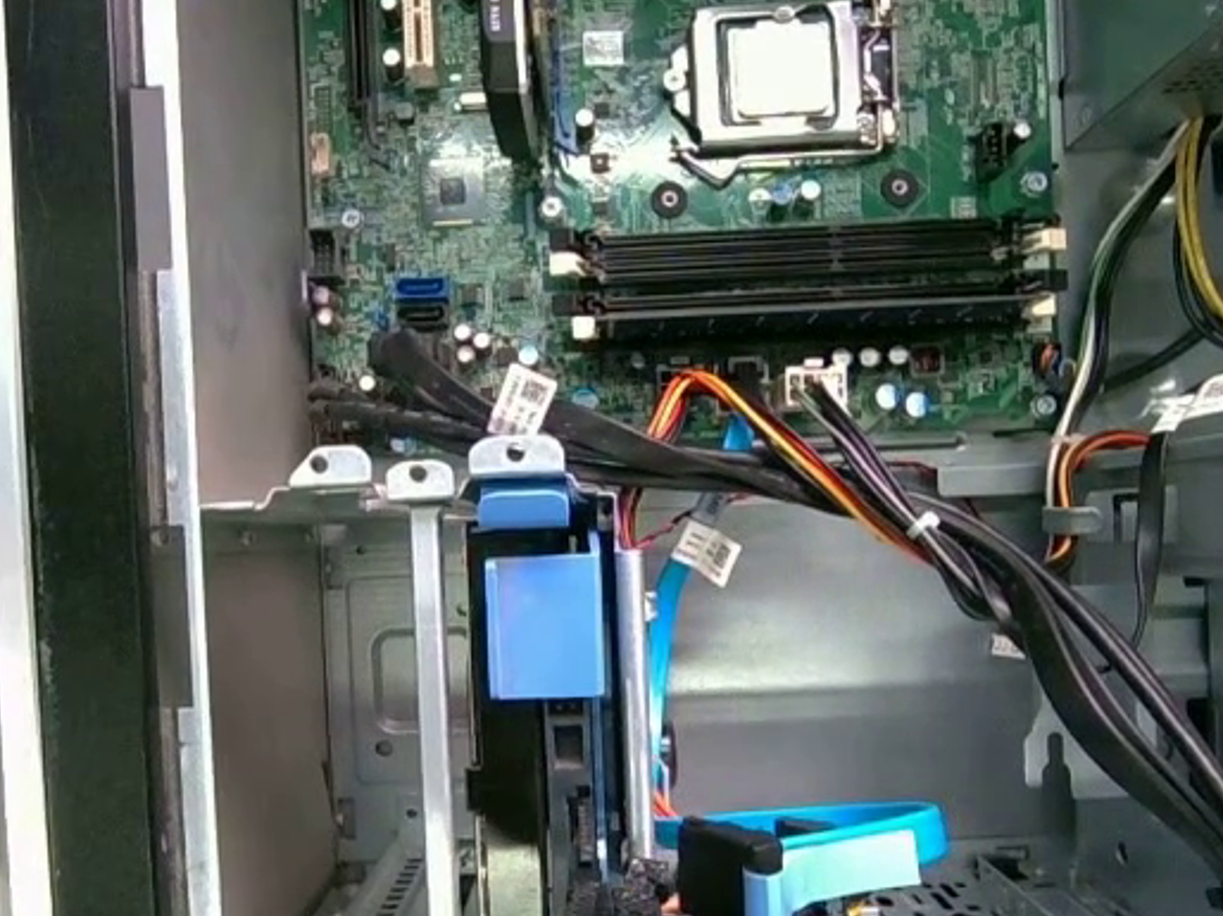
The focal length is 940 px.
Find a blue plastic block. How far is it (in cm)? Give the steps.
Position in the image: (543, 598)
Edges: (543, 556), (547, 697)
Span in the image = √((547 - 543)² + (697 - 556)²) = 141 px
True span ≈ 2.6 cm
Distance from the camera = focal length × true span / span in the image = 940 × 2.6 / 141 = 17.3 cm
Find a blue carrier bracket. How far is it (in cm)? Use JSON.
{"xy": [755, 867], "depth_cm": 12.2}
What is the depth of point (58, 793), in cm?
15.8
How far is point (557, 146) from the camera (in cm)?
30.3
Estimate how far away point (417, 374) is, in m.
0.255
